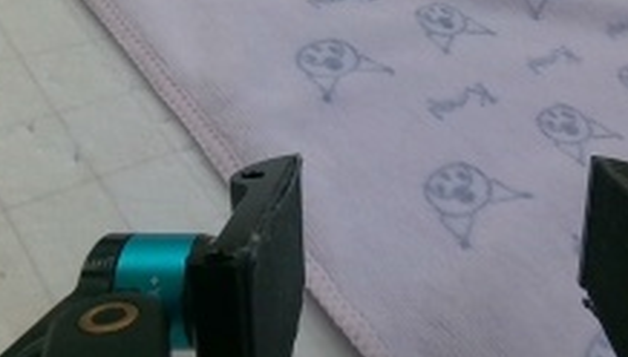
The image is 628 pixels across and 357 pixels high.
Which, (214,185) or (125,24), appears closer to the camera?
(214,185)

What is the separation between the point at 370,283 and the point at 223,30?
97mm

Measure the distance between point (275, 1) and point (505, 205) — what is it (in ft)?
0.343

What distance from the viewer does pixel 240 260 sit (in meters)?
0.072

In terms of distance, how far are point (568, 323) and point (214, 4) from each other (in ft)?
0.474

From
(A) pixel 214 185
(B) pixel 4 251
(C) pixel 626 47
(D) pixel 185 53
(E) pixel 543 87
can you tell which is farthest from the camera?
(C) pixel 626 47

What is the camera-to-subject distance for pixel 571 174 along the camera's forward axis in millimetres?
184

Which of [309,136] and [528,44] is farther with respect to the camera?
[528,44]

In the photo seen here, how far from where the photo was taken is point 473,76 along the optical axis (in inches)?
8.18

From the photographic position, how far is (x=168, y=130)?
166 millimetres

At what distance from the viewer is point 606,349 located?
14.3 centimetres

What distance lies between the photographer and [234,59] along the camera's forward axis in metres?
0.190

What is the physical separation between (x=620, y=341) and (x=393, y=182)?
0.288ft

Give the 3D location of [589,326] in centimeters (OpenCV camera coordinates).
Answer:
(6.7, 3.6, 14.6)

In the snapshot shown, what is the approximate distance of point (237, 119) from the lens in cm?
17.3

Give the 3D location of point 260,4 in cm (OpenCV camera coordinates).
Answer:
(-1.7, -5.8, 21.2)

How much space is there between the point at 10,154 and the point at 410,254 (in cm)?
9.7

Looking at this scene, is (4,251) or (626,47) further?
(626,47)

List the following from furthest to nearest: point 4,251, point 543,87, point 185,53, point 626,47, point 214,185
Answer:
1. point 626,47
2. point 543,87
3. point 185,53
4. point 214,185
5. point 4,251

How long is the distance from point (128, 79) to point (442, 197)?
0.091 meters

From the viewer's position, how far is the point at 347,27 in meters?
0.212

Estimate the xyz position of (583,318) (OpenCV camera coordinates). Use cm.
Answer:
(6.7, 3.5, 14.8)

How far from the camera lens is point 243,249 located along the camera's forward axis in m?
0.074
